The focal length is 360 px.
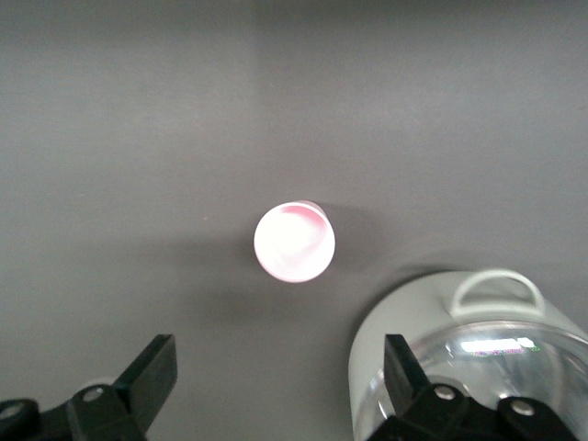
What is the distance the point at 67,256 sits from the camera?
46.1 centimetres

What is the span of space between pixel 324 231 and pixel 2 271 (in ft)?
1.459

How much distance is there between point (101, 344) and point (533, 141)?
1.912 ft

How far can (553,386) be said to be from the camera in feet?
1.174

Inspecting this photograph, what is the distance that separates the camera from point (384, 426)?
85mm

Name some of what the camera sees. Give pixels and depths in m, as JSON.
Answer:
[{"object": "pink cup", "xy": [294, 243], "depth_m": 0.394}]

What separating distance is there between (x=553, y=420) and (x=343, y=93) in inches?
13.66

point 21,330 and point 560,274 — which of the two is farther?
point 21,330

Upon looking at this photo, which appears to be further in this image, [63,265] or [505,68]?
[63,265]

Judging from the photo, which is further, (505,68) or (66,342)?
(66,342)

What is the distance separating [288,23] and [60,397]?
0.583m

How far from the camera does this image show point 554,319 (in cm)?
28.7

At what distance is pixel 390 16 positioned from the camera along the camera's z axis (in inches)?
14.24

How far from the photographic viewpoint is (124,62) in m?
0.403

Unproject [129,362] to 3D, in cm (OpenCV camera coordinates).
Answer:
(-22.8, 19.2, 48.1)

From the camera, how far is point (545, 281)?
394mm

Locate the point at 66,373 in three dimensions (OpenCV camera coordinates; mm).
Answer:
(-324, 214, 496)

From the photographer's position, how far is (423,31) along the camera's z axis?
0.361m
